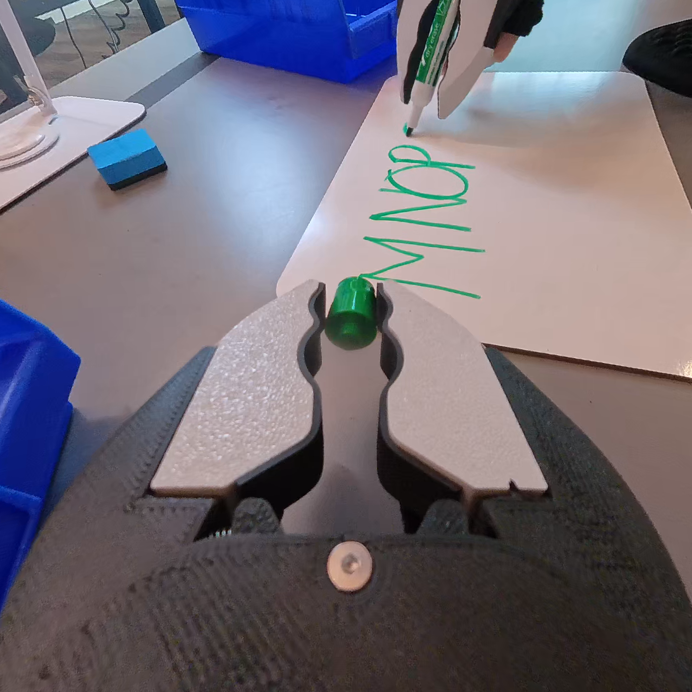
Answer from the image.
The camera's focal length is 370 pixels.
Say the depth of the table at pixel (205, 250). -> 25.0 cm.
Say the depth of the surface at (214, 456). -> 7.1 cm.
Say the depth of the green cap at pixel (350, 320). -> 12.5 cm.
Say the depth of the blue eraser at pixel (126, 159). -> 29.4 cm.
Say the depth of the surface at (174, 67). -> 45.8 cm.
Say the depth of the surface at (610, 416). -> 16.0 cm.
